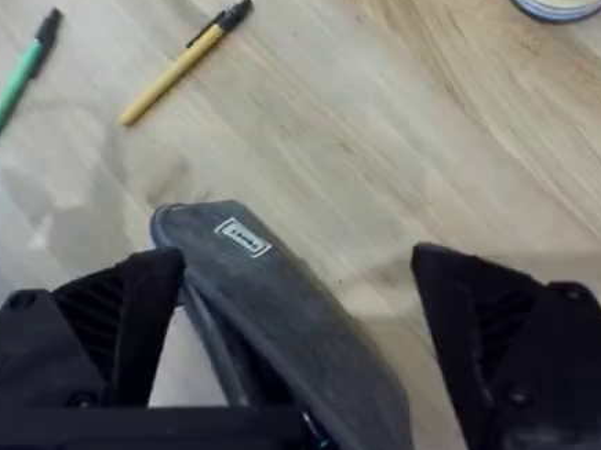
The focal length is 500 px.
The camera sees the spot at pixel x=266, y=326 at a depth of 28.5 cm.
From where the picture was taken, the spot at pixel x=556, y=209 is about 35.3 cm away.
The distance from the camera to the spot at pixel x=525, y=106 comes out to 36.4 cm.
